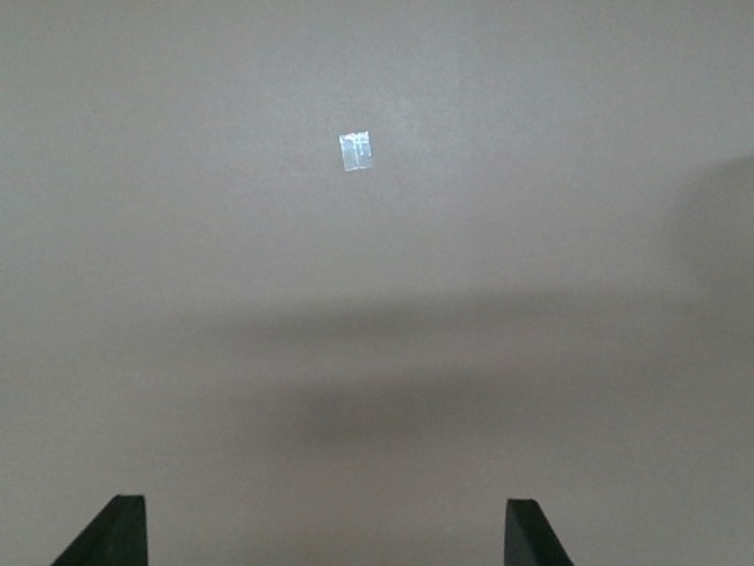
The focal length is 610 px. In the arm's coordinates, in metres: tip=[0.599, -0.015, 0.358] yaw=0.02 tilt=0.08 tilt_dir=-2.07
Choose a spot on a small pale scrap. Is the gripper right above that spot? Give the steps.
Small pale scrap: pixel (355, 147)
Spot straight below the gripper: (370, 285)
Offset right in the picture ≈ -0.011 m
Offset up in the picture ≈ 0.119 m
Picture right, in the arm's axes = (cos(yaw), sin(yaw)) = (cos(0.02), sin(0.02)) = (1.000, 0.020)
Picture up, in the arm's axes = (-sin(yaw), cos(yaw)) = (-0.020, 1.000)
Move = offset right * picture right + offset up * picture up = -0.011 * (1.000, 0.020) + 0.119 * (-0.020, 1.000) = (-0.013, 0.119) m
Goal = tip + move = (0.599, -0.015) + (-0.013, 0.119) = (0.586, 0.104) m
Length of the move = sqrt((-0.013)^2 + 0.119^2) = 0.120 m
Lined up (within 0.02 m)? 0.120 >= 0.02, so no
